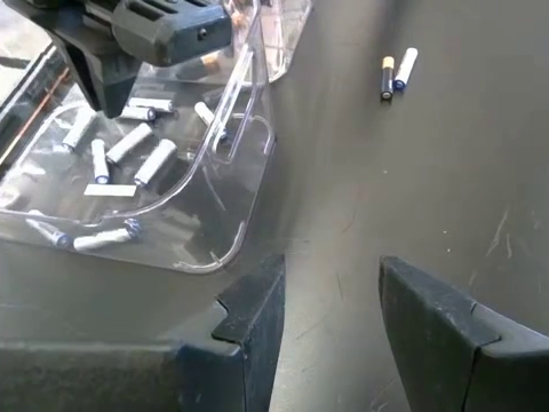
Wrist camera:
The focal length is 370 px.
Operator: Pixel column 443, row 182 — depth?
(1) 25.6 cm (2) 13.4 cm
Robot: 1
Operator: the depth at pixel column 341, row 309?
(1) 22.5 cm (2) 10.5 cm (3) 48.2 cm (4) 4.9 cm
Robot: 1
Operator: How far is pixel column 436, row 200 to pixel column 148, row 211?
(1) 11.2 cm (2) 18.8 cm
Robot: 2
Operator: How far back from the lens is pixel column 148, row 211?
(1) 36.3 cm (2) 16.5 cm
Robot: 2
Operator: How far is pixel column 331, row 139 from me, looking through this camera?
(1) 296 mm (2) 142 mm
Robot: 1
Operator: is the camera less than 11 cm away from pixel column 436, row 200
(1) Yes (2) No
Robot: 2
